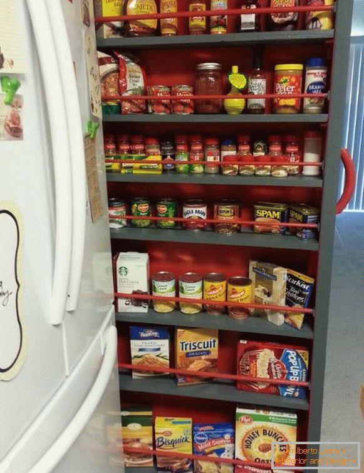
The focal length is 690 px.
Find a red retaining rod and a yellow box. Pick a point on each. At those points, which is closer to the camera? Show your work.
Red retaining rod: at (217, 12), depth: about 169.7 cm
Yellow box: at (196, 353), depth: about 202.7 cm
Compare the depths: 169.7 < 202.7
Answer: red retaining rod
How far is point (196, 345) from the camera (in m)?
2.023
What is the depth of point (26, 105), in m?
1.304
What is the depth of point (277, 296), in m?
1.911
